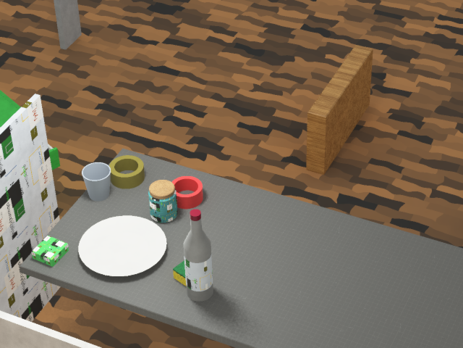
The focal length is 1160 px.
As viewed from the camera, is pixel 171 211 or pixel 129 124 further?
pixel 129 124

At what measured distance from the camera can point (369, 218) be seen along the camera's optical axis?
15.157 feet

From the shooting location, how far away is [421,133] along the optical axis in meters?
5.036

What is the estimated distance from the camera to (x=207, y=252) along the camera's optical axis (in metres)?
3.173

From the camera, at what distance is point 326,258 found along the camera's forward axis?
339.9 centimetres

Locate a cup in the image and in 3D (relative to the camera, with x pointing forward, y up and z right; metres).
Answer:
[97,180], at (3.548, -0.021, -0.411)

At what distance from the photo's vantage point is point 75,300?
169.67 inches

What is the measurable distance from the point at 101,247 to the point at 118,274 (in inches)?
5.66

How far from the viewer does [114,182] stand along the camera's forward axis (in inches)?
144.15

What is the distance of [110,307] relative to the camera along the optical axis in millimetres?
4277

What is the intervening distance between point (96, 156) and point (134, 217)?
148.4cm

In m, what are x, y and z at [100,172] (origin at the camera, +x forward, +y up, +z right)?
(3.632, 0.003, -0.411)

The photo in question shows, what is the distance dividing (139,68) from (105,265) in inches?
87.18

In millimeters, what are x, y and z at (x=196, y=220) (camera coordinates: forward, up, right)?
(3112, -125, -94)

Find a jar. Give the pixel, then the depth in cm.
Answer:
(163, 201), 347.3 cm

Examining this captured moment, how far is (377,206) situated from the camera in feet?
15.329

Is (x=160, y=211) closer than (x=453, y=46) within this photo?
Yes

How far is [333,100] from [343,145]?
324mm

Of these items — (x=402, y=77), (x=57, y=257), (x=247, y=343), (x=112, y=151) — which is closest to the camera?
(x=247, y=343)
